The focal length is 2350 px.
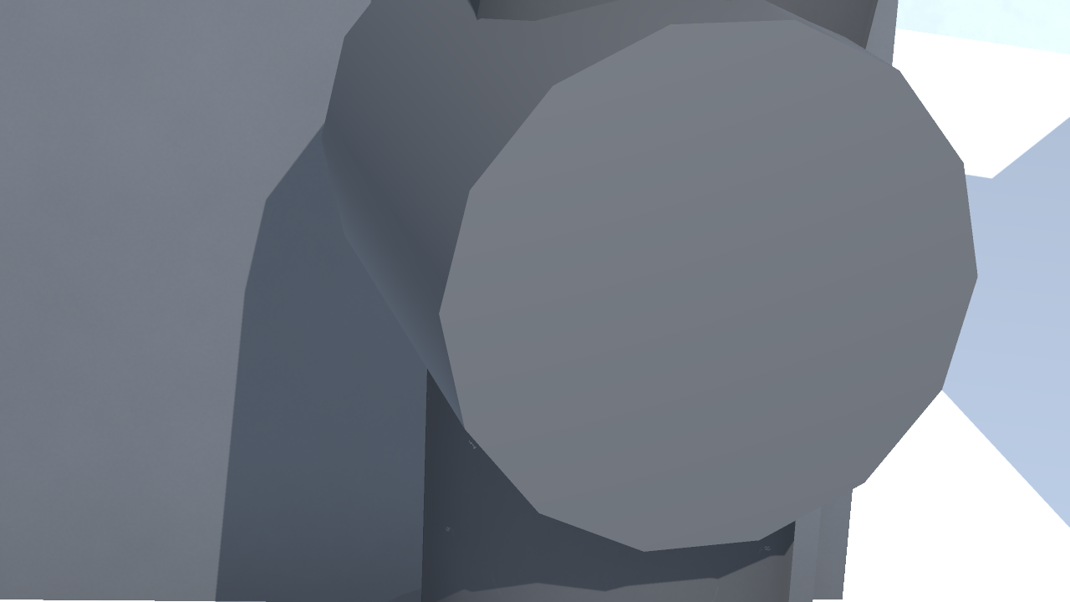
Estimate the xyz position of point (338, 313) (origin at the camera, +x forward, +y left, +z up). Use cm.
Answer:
(57.9, 4.8, -0.3)

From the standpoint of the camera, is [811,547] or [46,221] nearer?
[46,221]

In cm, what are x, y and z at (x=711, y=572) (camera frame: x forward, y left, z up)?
(44.9, -3.4, -5.2)

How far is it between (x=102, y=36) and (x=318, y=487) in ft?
0.414

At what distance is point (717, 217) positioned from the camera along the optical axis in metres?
0.405

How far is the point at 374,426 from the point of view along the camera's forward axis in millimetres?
590

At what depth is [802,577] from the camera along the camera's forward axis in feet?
2.005

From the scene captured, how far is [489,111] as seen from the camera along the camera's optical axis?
0.403 m

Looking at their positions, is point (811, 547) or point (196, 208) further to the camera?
point (811, 547)

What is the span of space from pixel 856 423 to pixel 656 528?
0.135 feet

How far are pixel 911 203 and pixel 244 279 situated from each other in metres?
0.211

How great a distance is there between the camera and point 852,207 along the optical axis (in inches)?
16.19

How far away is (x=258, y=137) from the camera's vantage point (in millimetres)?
562

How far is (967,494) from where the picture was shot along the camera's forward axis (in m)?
0.684

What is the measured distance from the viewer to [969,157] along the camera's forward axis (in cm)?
101.7

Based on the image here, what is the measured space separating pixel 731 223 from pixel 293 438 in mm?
212

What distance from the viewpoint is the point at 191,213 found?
0.568m

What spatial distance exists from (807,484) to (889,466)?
279mm

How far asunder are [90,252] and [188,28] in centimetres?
6.1

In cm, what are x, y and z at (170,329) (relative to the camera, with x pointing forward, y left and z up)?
(57.7, 8.9, -0.7)
